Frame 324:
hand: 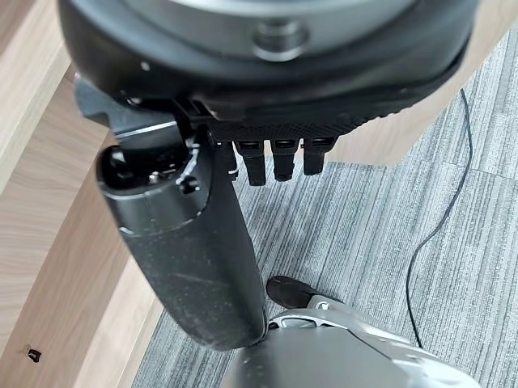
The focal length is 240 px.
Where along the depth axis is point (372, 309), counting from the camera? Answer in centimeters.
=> 54.0 centimetres
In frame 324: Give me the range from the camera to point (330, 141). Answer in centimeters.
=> 9.8 centimetres
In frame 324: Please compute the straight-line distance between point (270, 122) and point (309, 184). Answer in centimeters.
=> 56.5 centimetres
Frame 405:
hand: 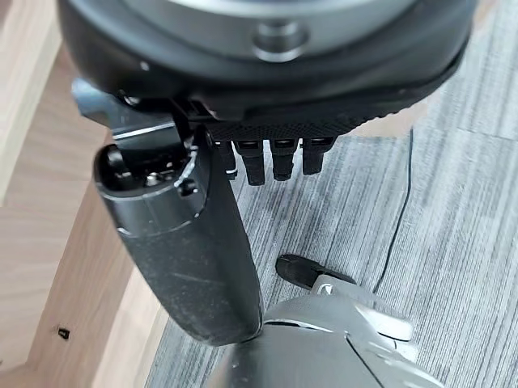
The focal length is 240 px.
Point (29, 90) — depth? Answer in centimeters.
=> 21.7 centimetres
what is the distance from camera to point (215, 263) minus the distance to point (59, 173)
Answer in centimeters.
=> -43.1 centimetres
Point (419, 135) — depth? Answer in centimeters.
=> 57.0 centimetres
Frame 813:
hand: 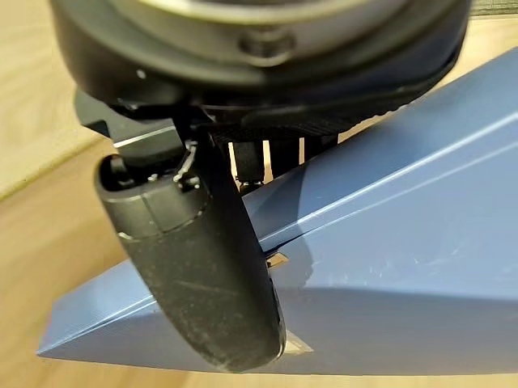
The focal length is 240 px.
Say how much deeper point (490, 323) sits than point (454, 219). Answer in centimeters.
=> 3.6 centimetres
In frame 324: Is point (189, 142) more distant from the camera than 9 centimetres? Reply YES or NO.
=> NO
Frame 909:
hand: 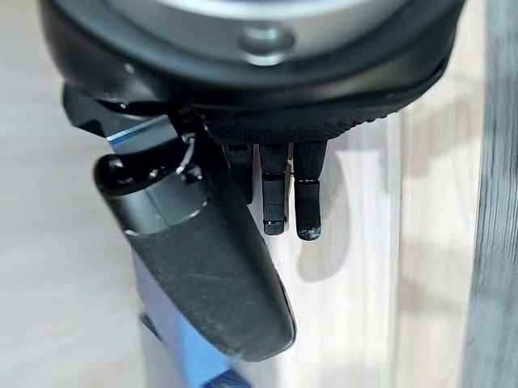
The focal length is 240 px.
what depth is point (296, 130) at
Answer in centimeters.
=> 6.8 centimetres
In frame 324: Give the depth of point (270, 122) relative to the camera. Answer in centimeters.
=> 6.5 centimetres
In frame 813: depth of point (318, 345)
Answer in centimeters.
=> 14.6 centimetres
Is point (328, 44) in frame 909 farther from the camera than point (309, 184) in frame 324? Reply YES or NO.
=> NO
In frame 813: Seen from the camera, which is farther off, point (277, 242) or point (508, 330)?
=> point (508, 330)
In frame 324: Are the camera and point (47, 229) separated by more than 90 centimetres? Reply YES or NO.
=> NO
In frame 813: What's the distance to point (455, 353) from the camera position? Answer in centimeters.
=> 13.8 centimetres
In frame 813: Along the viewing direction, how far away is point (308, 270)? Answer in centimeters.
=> 9.6 centimetres
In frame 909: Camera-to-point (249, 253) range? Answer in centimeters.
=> 6.9 centimetres
